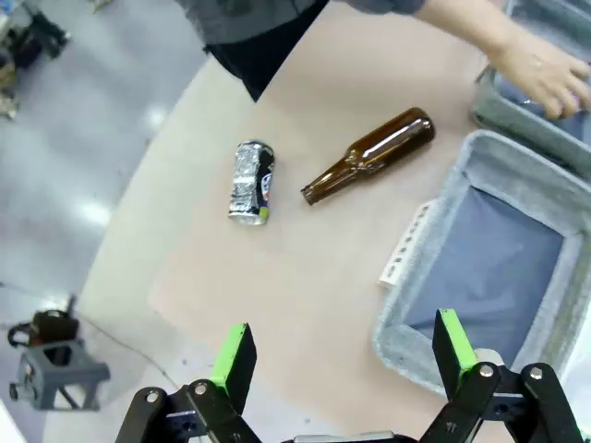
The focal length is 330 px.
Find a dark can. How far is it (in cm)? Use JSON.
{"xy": [255, 157], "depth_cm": 43.7}
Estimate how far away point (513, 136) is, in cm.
37.9
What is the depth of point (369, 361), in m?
0.397
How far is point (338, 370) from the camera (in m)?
0.403
